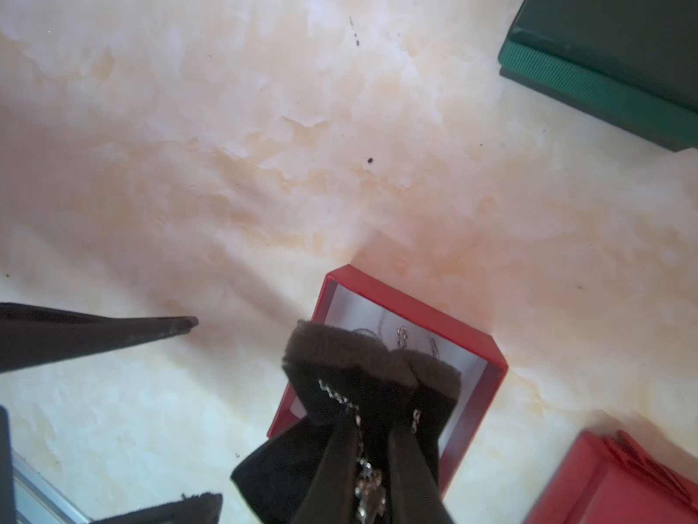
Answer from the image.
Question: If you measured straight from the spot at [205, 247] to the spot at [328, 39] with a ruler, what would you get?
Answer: Around 5.0 inches, point to point.

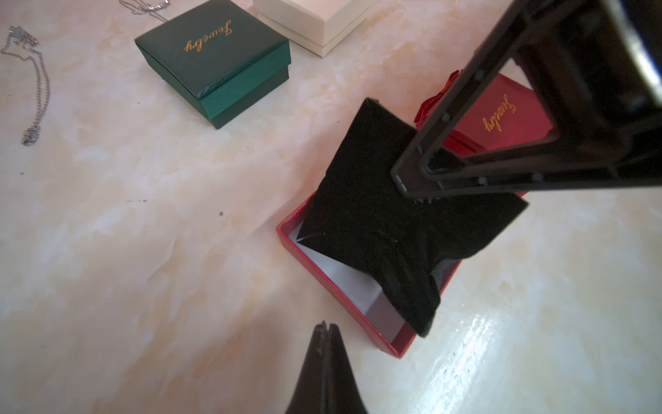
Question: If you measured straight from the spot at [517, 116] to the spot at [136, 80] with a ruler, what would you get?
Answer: Around 12.5 inches, point to point.

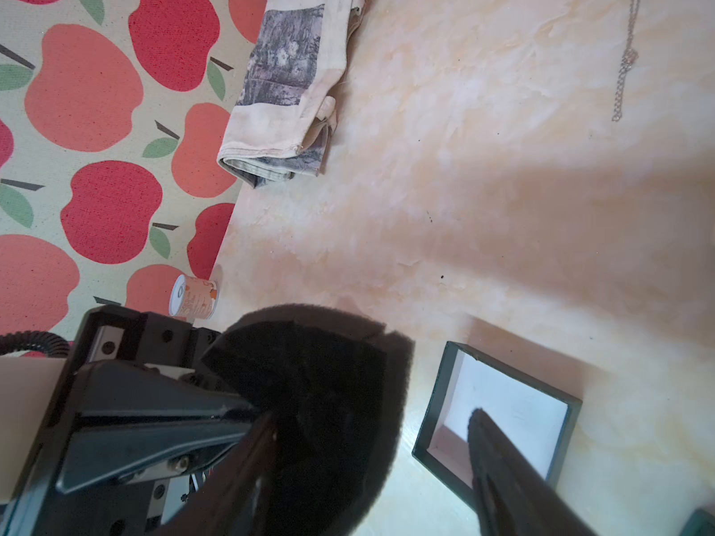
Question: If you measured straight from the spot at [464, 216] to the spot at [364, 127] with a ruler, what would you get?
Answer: Around 8.1 inches, point to point.

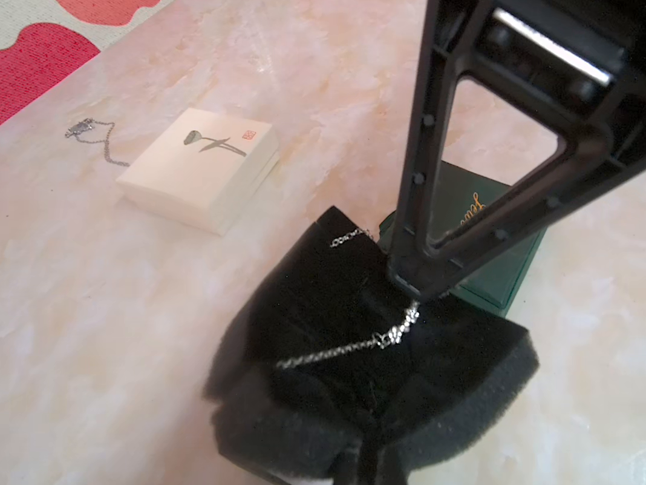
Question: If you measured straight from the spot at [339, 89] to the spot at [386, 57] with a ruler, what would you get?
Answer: Around 2.6 inches, point to point.

